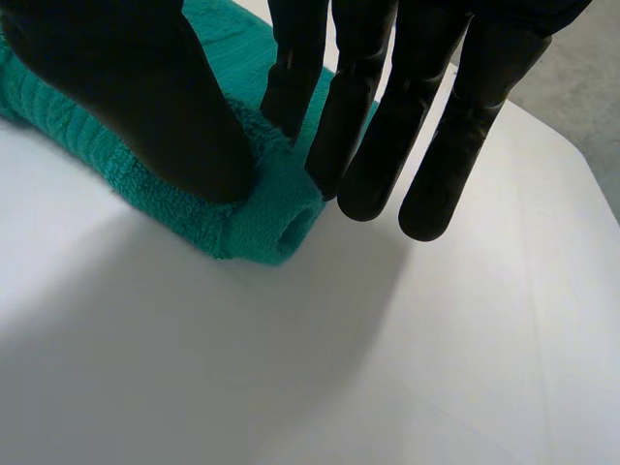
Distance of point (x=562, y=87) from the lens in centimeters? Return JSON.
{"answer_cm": 51.9}

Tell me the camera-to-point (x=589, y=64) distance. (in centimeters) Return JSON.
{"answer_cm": 49.4}

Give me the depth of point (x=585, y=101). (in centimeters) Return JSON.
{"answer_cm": 51.7}

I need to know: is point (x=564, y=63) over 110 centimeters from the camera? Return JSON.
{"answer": false}

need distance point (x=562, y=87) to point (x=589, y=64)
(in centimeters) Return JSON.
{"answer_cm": 3.7}

